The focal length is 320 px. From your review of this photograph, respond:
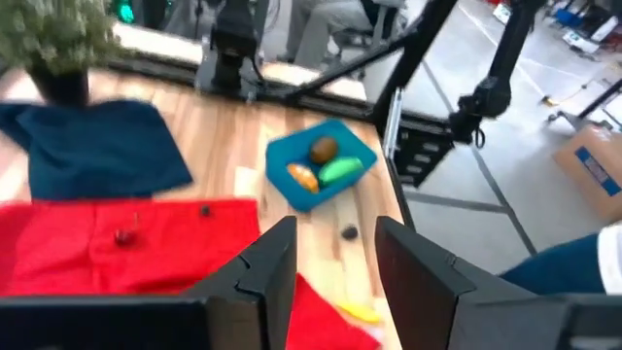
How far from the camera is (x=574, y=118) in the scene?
138.53 inches

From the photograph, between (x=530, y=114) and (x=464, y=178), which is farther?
(x=530, y=114)

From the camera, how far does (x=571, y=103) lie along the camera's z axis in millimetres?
3764

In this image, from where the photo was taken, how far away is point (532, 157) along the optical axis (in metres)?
2.856

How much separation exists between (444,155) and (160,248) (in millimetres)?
727

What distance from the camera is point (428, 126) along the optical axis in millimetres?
822

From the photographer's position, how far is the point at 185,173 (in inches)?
20.23

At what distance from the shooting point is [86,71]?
0.518m

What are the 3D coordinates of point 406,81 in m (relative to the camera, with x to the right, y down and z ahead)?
(0.205, -0.211, 0.687)

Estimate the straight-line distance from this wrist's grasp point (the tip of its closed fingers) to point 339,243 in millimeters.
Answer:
424

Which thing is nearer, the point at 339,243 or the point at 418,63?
the point at 339,243

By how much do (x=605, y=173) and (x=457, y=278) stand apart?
3410 millimetres

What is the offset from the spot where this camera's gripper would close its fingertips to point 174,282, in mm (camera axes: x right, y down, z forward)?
(-183, 111, 281)

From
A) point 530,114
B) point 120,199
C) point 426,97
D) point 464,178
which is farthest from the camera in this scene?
point 530,114

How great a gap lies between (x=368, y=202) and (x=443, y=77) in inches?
129.33

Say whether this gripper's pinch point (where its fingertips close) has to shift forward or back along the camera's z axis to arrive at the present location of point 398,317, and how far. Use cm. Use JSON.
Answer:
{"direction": "back", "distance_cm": 2.3}

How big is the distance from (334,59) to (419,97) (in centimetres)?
97.3

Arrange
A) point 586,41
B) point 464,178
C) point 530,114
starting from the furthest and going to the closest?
point 586,41 > point 530,114 > point 464,178

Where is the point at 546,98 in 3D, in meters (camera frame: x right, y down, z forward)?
(2.852, -0.964, 3.801)

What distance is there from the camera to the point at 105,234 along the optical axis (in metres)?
0.413

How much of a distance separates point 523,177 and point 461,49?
2359 mm

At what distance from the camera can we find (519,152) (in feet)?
9.377

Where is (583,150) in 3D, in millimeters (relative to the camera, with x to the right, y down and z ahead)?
(2374, -241, 2731)

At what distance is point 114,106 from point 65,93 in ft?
0.229

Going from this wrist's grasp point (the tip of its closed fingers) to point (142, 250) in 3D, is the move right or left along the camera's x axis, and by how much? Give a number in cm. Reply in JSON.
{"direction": "left", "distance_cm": 23.5}

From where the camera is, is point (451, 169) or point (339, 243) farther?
point (451, 169)

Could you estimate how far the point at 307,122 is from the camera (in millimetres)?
717
